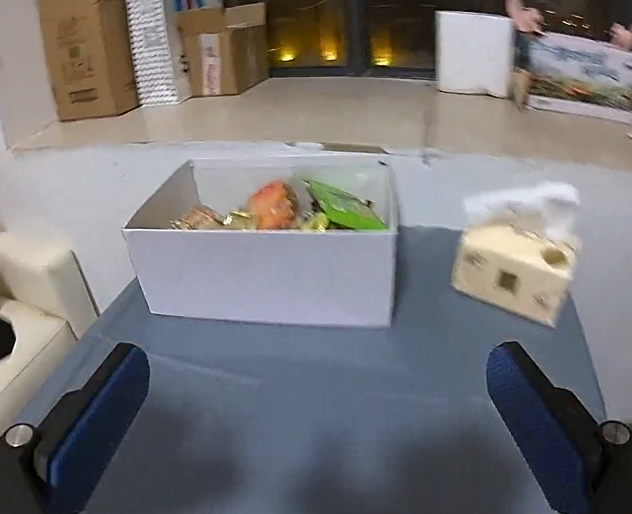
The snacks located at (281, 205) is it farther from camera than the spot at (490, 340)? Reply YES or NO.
YES.
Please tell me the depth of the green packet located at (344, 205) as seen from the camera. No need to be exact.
46 centimetres.
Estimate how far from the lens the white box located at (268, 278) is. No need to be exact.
41 centimetres.
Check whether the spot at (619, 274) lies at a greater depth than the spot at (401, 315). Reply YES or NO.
YES.
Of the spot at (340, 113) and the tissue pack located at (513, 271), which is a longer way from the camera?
The spot at (340, 113).
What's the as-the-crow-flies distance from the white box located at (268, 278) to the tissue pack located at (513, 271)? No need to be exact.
26 centimetres.
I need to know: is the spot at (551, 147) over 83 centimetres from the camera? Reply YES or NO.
NO.
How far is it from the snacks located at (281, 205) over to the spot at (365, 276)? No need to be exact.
14 centimetres.
